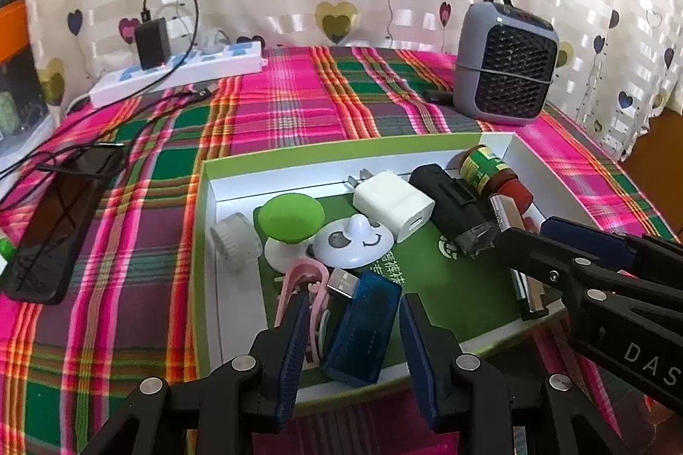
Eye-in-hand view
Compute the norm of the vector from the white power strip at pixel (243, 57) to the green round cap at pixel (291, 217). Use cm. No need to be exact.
30
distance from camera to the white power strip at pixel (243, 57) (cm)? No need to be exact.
34
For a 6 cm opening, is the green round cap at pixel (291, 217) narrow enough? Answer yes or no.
yes
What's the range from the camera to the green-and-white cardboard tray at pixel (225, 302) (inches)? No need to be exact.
6
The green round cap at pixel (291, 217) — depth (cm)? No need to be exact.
15
